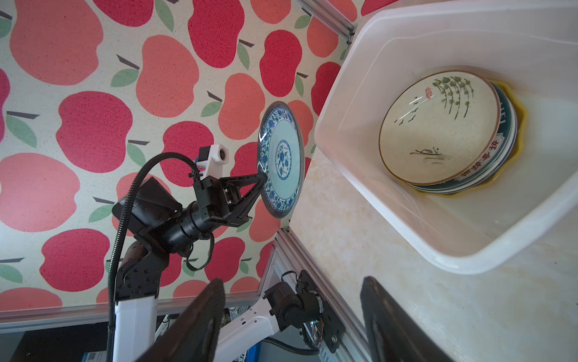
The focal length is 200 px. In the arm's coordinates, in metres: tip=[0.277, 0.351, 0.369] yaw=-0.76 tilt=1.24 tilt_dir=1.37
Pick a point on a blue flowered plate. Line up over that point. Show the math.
Blue flowered plate: pixel (280, 150)
Where the gripper would land: (514, 281)
Offset right in the picture ≈ -0.134 m
Offset up in the picture ≈ 0.168 m
Picture right, in the arm's axes = (cos(yaw), sin(yaw)) = (cos(-0.76), sin(-0.76)) = (0.725, -0.689)
Picture up, in the arm's axes = (-sin(yaw), cos(yaw)) = (0.689, 0.725)
Move = offset right × picture right + offset up × picture up = -0.134 × (0.725, -0.689) + 0.168 × (0.689, 0.725) = (0.019, 0.214) m
Target = tip + move = (0.277, 0.351) + (0.019, 0.214) = (0.296, 0.565) m
Length of the move = √(0.019² + 0.214²) = 0.215 m
Already lined up (within 0.02 m)? 0.215 ≥ 0.02, so no
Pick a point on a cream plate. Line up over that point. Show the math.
Cream plate: pixel (438, 131)
Where the gripper would land: (514, 281)
Offset right in the picture ≈ -0.004 m
Offset up in the picture ≈ 0.215 m
Picture right, in the arm's axes = (cos(yaw), sin(yaw)) = (cos(-0.76), sin(-0.76)) = (0.725, -0.689)
Picture up, in the arm's axes = (-sin(yaw), cos(yaw)) = (0.689, 0.725)
Move = offset right × picture right + offset up × picture up = -0.004 × (0.725, -0.689) + 0.215 × (0.689, 0.725) = (0.145, 0.159) m
Target = tip + move = (0.277, 0.351) + (0.145, 0.159) = (0.422, 0.510) m
Length of the move = √(0.145² + 0.159²) = 0.215 m
Already lined up (within 0.02 m)? 0.215 ≥ 0.02, so no
